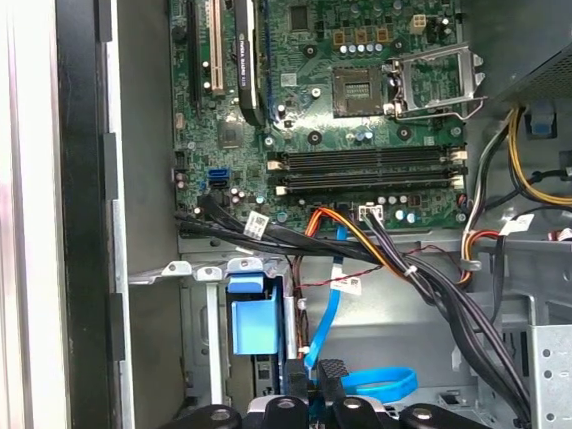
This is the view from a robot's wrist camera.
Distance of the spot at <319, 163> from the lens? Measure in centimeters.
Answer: 33.0 centimetres.
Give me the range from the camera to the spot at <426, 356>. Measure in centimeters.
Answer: 34.5 centimetres.
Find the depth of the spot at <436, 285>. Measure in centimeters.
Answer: 27.3 centimetres.
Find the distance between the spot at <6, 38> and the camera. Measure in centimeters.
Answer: 37.4 centimetres.
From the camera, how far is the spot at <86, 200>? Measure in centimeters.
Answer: 18.3 centimetres.
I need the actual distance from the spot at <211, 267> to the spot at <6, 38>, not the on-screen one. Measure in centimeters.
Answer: 34.6 centimetres.
